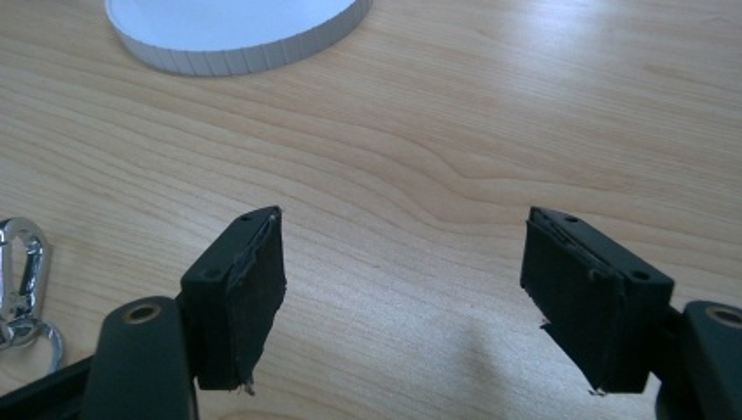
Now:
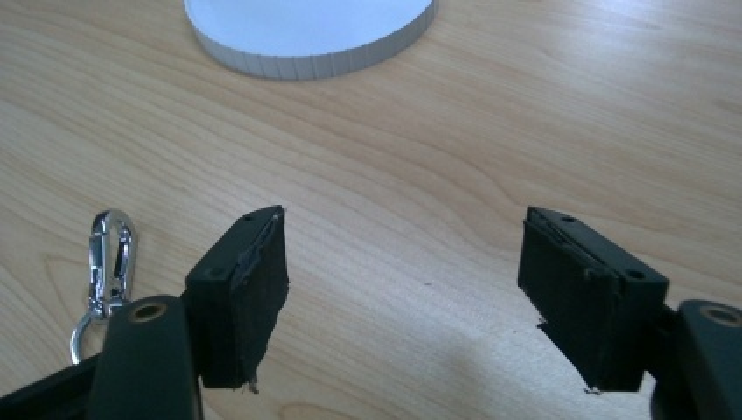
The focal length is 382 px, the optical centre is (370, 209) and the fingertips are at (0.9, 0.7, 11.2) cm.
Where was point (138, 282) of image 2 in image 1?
[50, 299]
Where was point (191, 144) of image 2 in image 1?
[115, 147]
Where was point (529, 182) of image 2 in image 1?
[475, 155]
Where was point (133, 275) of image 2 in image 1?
[45, 291]
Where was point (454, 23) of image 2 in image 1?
[389, 12]
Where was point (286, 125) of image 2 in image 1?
[219, 120]
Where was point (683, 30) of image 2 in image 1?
[609, 6]
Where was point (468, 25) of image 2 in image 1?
[403, 13]
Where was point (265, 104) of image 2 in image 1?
[196, 101]
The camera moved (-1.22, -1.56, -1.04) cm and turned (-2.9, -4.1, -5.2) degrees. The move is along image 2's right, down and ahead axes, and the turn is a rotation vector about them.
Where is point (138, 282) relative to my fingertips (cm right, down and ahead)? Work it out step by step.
In image 1: (50, 299)
Lens distortion: small
With the camera's turn undone = (50, 299) rotated by (2.9, 4.1, 5.2) degrees = (91, 248)
Disparity in x = 91 - 138 = -47 px
Pixels from centre = 91 - 370 = -279 px
Depth = (focal length × move right - pixels from centre × move ahead) / disparity = (382 × (-1.22) - (-279) × (-1.04)) / (-47) = (-466.04 - 290.16) / (-47) = -756.2 / (-47) = 16.1 cm
Right of the camera = (x - centre x) × depth / focal length = (138 - 370) × 16.1 / 382 = -9.8 cm
Down from the camera = (y - centre y) × depth / focal length = (282 - 209) × 16.1 / 382 = 3.1 cm
Offset = (right, down, depth) - fingertips = (-9.8, 3.1, 16.1) - (0.9, 0.7, 11.2) = (-10.7, 2.4, 4.9) cm
Would closing now pinch that exact spot? no
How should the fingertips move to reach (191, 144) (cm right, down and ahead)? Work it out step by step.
In image 1: (115, 147)
Lens distortion: small
With the camera's turn undone = (115, 147) rotated by (2.9, 4.1, 5.2) degrees = (157, 109)
Disparity in y = 109 - 144 = -35 px
Pixels from centre = 109 - 209 = -100 px
Depth = (focal length × move down - pixels from centre × move ahead) / disparity = (382 × (-1.56) - (-100) × (-1.04)) / (-35) = (-595.92 - 104) / (-35) = -699.92 / (-35) = 20.0 cm
Right of the camera = (x - centre x) × depth / focal length = (191 - 370) × 20.0 / 382 = -9.4 cm
Down from the camera = (y - centre y) × depth / focal length = (144 - 209) × 20.0 / 382 = -3.4 cm
Offset = (right, down, depth) - fingertips = (-9.4, -3.4, 20.0) - (0.9, 0.7, 11.2) = (-10.3, -4.1, 8.8) cm
Would closing now pinch that exact spot? no
